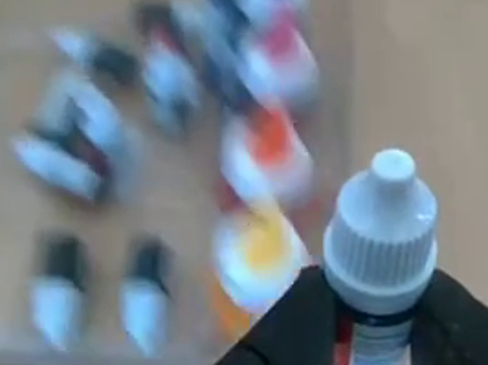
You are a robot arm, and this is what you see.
**Which fits the blank to make this false, closer to or farther from: 'the white cap near column 378, row 233 is ___ the camera than the small bottle near column 61, row 276'?**
farther from

**If a second camera were placed far out along the first camera's view direction, facing back at it, which object would it see as closer, the white cap near column 378, row 233 or the small bottle near column 61, row 276?**
the small bottle

**If a text caption were centered exactly between the white cap near column 378, row 233 and the small bottle near column 61, row 276, on which side of the caption would the small bottle near column 61, row 276 be: right or left?**
left

**Sorting the white cap near column 378, row 233 and the small bottle near column 61, row 276 by pixel x in descending order, which comes first, the white cap near column 378, row 233 or the small bottle near column 61, row 276?**
the white cap

